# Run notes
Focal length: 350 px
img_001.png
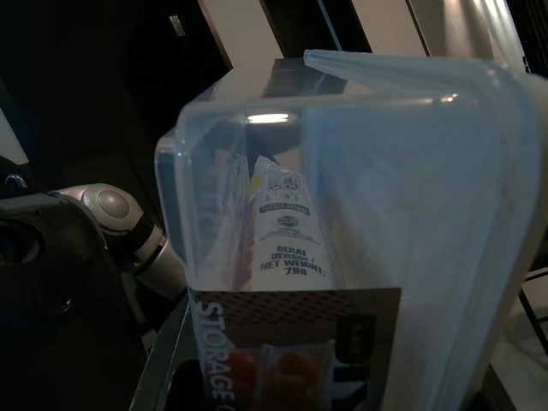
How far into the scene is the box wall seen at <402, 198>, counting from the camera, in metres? Approx. 0.083 meters.
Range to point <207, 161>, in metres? Approx. 0.092 meters.
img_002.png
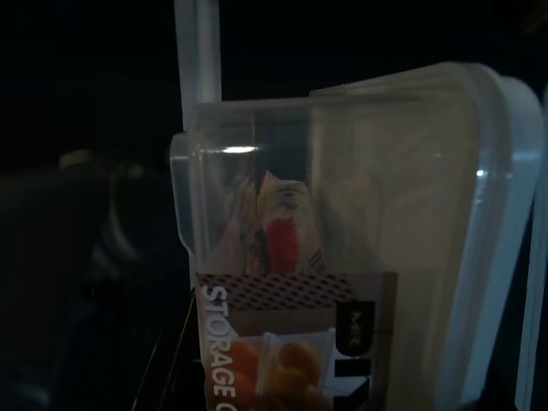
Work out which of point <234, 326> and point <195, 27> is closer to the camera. Point <234, 326>.
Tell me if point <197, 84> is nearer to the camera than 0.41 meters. No.
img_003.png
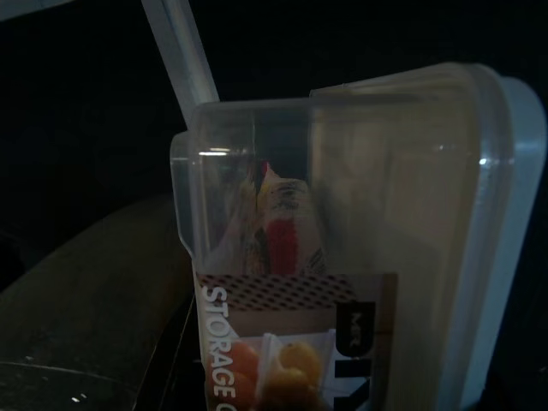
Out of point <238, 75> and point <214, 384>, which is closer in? Point <214, 384>.
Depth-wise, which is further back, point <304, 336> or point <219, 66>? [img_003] Point <219, 66>.
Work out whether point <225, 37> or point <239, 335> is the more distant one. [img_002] Point <225, 37>.
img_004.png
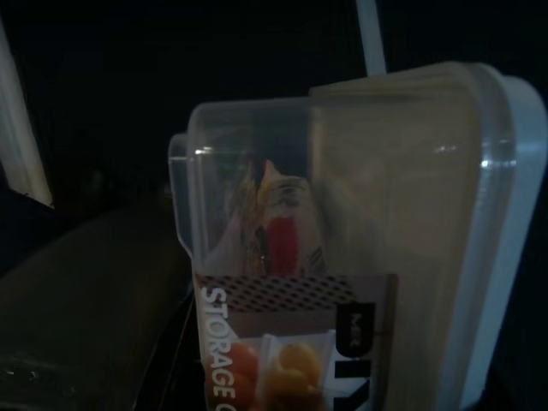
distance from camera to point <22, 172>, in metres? Approx. 0.605 meters.
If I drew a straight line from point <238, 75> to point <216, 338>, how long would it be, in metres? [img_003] Approx. 0.583 meters.
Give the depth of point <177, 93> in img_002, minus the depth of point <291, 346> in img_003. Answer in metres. 0.546 meters.
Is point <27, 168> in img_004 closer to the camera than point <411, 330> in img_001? No.
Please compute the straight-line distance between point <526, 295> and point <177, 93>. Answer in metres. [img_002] Approx. 0.868 meters.
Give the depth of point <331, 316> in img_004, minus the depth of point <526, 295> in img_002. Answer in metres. -0.720 meters.
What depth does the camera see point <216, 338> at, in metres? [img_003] Approx. 0.063 meters.
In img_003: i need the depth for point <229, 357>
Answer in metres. Approx. 0.064 meters.
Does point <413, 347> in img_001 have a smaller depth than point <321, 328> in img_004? No.
